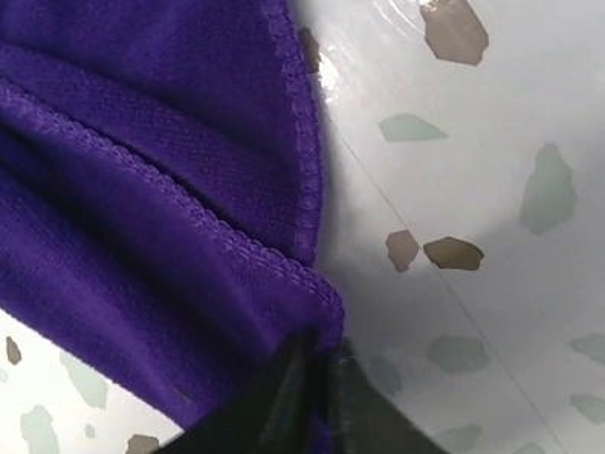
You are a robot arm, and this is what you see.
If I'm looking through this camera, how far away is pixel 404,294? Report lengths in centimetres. around 14.7 cm
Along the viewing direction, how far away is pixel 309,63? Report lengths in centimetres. around 13.9 cm
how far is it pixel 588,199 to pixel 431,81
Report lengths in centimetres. around 4.3 cm
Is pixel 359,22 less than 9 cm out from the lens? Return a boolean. false
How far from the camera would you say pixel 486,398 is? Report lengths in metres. around 0.147 m
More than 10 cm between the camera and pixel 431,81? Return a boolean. true
